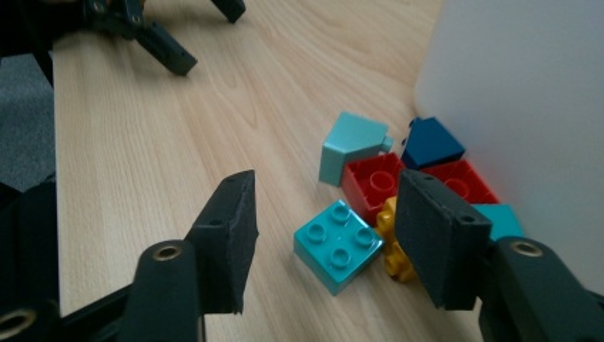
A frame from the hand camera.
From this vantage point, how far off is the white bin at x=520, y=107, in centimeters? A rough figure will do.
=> Depth: 14 centimeters.
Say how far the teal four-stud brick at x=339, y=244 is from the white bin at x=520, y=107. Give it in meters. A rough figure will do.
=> Estimated: 0.10 meters.
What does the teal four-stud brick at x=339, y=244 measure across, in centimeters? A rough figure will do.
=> Something like 3 centimeters.
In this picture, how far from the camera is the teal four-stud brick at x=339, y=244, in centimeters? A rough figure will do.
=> Its depth is about 15 centimeters.
